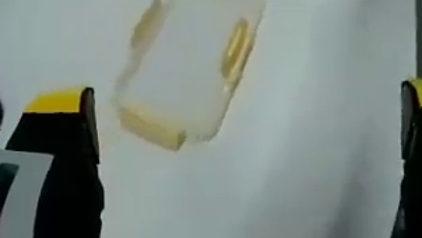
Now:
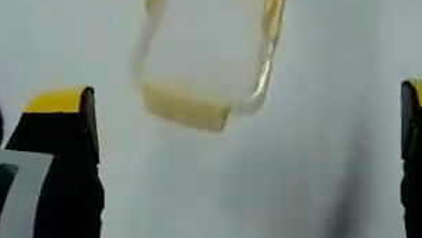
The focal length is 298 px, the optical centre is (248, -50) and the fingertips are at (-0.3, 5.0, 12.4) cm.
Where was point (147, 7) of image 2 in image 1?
[133, 43]
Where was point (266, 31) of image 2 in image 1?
[225, 75]
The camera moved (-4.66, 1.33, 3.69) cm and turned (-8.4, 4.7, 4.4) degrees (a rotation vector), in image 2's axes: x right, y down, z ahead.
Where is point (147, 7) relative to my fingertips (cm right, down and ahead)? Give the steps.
In image 1: (133, 43)
Lens distortion: too large to triangulate
Depth ≈ 23.4 cm
Right of the camera ≈ -8.4 cm
Down from the camera ≈ 4.7 cm
From the fingertips = (right, down, depth) - fingertips = (-8.4, 4.7, 23.4) - (-0.3, 5.0, 12.4) = (-8.1, -0.3, 11.0) cm
Is that point where the fingertips would close? no
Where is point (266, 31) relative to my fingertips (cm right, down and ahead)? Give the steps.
In image 1: (225, 75)
Lens distortion: small
With the camera's turn undone = (225, 75) rotated by (8.4, -4.7, -4.4) degrees = (210, 29)
Shift in x = 210 - 266 = -56 px
Pixels from centre = 210 - 248 = -38 px
Depth = (focal length * move right - pixels from centre * move ahead) / shift = (298 * (-4.66) - (-38) * 3.69) / (-56) = (-1388.68 - (-140.22)) / (-56) = -1248.46 / (-56) = 22.3 cm
Right of the camera = (x - centre x) * depth / focal length = (266 - 248) * 22.3 / 298 = 1.3 cm
Down from the camera = (y - centre y) * depth / focal length = (31 - (-50)) * 22.3 / 298 = 6.1 cm
From the fingertips = (right, down, depth) - fingertips = (1.3, 6.1, 22.3) - (-0.3, 5.0, 12.4) = (1.6, 1.1, 9.9) cm
Is that point where the fingertips would close? no
